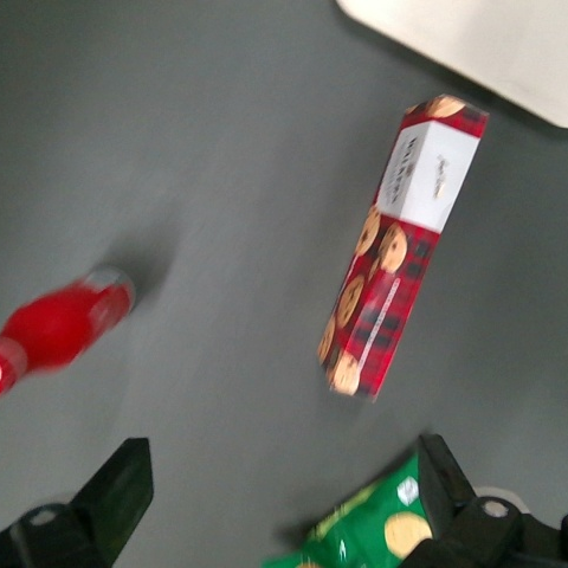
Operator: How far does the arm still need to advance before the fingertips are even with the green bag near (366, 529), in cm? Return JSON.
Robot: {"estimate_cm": 24.5}
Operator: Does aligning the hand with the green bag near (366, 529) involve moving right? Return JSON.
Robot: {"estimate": true}
